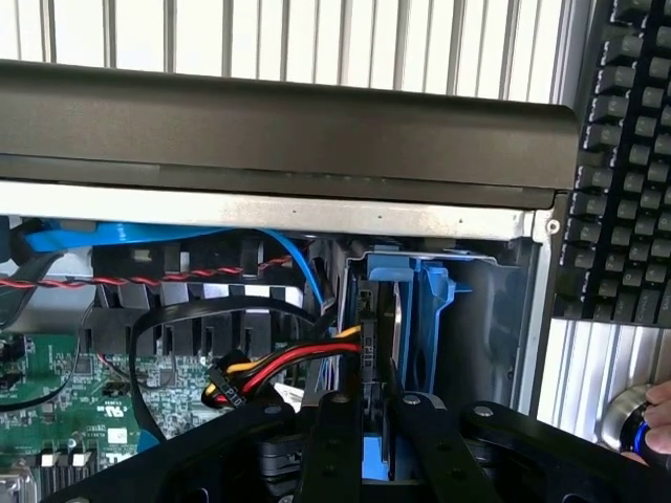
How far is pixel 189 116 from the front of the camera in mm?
128

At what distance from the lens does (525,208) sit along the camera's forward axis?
143 mm

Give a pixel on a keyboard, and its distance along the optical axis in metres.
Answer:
[629, 158], 0.279 metres

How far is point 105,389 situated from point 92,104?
0.762ft

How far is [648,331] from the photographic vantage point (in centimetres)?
34.4

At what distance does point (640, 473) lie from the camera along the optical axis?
7.6cm

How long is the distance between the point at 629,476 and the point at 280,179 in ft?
0.371

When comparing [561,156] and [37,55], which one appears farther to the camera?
[37,55]

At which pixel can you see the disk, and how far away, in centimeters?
(397,323), 16.7 centimeters

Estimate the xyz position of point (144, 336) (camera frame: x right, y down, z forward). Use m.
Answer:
(-0.099, 0.042, 0.213)

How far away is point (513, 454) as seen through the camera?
0.093 m

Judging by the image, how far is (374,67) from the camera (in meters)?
0.294

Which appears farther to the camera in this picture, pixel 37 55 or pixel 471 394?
pixel 37 55

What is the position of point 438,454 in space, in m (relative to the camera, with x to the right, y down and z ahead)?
(0.020, 0.039, 0.080)

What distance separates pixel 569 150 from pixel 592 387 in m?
0.294

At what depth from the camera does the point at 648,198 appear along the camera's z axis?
11.25 inches

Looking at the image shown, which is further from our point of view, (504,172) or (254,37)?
(254,37)

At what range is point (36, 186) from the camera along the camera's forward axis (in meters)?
0.128

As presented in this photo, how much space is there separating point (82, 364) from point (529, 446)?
0.301 meters
